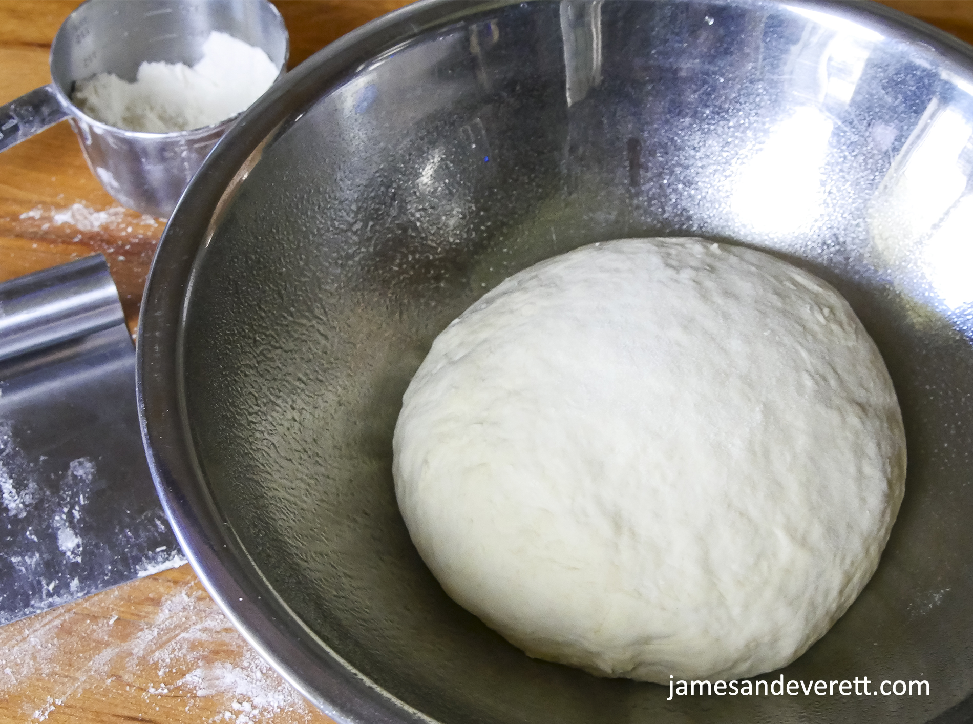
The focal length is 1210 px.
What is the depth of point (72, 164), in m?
0.486
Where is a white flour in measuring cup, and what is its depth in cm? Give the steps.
Pixel: (180, 89)
Edge pixels: (81, 109), (277, 68)
Size in pixels = √((277 - 81)² + (109 - 68)²) = 200 px
True size ≈ 8.0 cm
Depth = focal length · true size / size in pixels = 1210 · 8.0 / 200 = 48.4 cm
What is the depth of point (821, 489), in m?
0.365
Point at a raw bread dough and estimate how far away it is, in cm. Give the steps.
Pixel: (655, 460)
Edge pixels: (394, 460), (904, 460)
Size in pixels = 904 - 394 = 510 px
True size ≈ 15.5 cm
Depth = focal length · true size / size in pixels = 1210 · 15.5 / 510 = 36.8 cm
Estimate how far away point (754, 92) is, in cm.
42.2
